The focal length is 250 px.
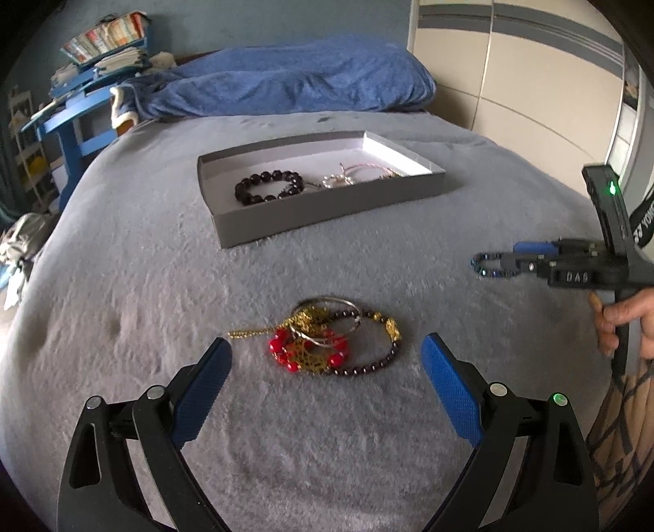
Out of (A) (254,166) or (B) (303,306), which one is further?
(A) (254,166)

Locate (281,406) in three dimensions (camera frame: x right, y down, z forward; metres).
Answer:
(-0.025, 0.074, 0.121)

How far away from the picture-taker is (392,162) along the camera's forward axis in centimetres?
37.5

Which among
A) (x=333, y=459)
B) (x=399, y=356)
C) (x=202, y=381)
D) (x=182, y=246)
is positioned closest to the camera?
(x=202, y=381)

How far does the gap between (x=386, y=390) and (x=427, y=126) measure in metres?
0.880

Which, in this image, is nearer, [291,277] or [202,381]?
[202,381]

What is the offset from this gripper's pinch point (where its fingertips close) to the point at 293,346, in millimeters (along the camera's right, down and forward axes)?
(-20, 10, 12)

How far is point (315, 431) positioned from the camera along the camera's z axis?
0.367ft

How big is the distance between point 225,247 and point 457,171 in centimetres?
42.1

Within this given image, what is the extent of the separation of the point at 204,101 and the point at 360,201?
87.3 centimetres

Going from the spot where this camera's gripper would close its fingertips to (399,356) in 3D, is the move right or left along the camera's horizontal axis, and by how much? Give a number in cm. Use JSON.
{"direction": "right", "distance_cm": 4.6}

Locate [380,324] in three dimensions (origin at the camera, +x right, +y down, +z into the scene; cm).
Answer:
(3.6, 3.6, 16.5)

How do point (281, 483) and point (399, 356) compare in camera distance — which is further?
point (399, 356)

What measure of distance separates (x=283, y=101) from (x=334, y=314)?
3.069 feet

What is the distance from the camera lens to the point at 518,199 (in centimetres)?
35.8

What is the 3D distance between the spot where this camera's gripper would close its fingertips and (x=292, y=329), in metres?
0.032

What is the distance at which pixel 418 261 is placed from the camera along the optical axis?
21.3 centimetres

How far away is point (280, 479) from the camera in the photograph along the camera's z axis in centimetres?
9.1

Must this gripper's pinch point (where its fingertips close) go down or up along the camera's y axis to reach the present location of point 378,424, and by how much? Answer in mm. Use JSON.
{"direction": "down", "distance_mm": 48}

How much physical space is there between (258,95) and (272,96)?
54mm

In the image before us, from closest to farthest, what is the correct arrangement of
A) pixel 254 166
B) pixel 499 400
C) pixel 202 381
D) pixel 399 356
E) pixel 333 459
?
1. pixel 499 400
2. pixel 202 381
3. pixel 333 459
4. pixel 399 356
5. pixel 254 166

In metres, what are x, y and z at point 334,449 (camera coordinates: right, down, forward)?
(0.004, 0.091, 0.105)

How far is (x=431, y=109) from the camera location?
150.1 centimetres

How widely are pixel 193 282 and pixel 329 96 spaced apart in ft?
3.146

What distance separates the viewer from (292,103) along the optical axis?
0.811 m

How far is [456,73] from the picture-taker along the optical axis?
1.147m

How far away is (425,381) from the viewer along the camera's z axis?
0.134 meters
